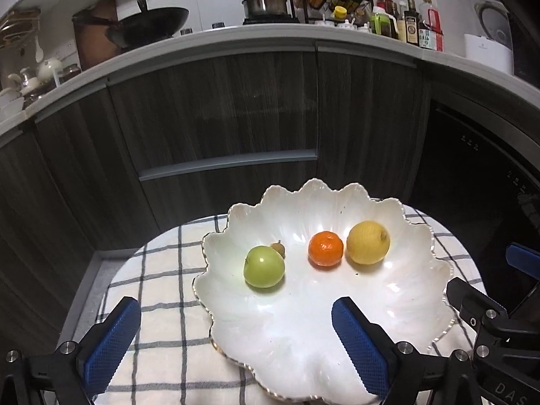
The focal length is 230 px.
<question>Which half of the photo could you skip when looking for the part of the checked cloth located at (171,354), left or right?</question>
<answer>right</answer>
<question>A point one quarter of the way from the lemon located at (368,242) toward the green apple located at (264,267) lies on which side of the lemon located at (368,242), right or left?</question>
<answer>left</answer>
<question>If the small brown fruit located at (277,248) were pushed directly away from the lemon located at (368,242), would it move to the right or left in the image?</question>
<answer>left</answer>
<question>In photo terms, if a rope tied to the checked cloth located at (171,354) is pulled leftwards, does the checked cloth located at (171,354) move toward the centre or away from the centre?</question>
<answer>away from the centre</answer>
